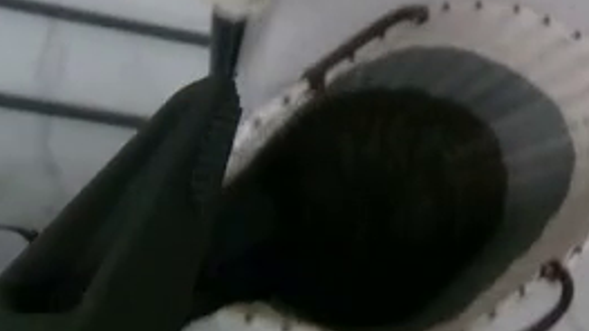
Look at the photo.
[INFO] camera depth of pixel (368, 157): 114 centimeters
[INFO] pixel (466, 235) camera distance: 107 centimeters
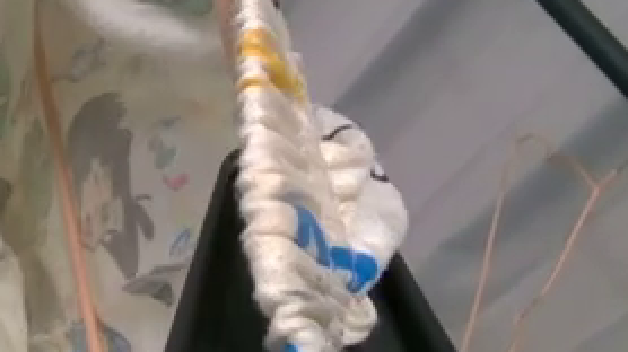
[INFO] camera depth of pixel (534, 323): 143 centimeters
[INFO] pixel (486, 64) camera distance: 147 centimeters
